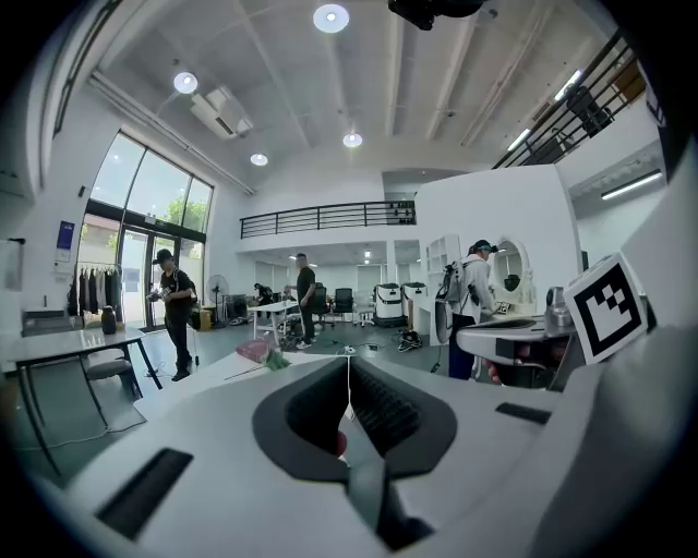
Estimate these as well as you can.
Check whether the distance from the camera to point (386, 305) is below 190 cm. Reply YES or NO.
NO
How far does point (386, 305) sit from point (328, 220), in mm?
3136 mm
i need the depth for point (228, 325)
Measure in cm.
396.6 cm
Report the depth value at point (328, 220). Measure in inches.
200.3 in
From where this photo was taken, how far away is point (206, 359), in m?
1.945 m
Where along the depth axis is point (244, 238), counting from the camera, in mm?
5314 mm
